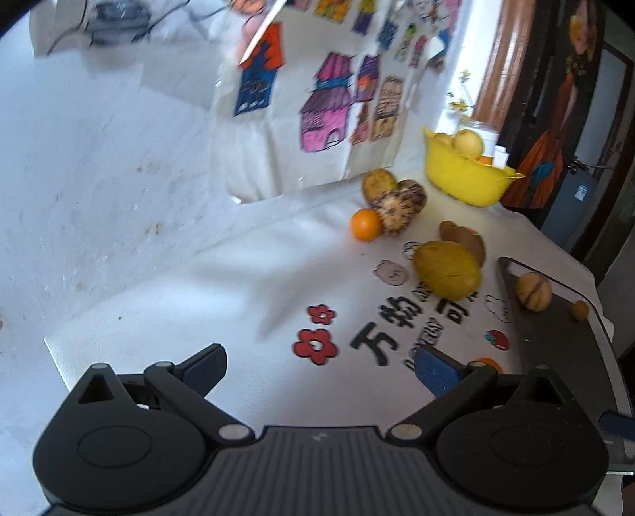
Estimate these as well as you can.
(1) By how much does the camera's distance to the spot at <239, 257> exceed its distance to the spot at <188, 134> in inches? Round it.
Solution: 3 in.
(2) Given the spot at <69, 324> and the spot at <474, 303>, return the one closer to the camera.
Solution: The spot at <69, 324>.
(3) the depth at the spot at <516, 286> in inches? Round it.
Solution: 12 in.
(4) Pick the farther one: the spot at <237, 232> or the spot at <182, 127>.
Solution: The spot at <237, 232>.
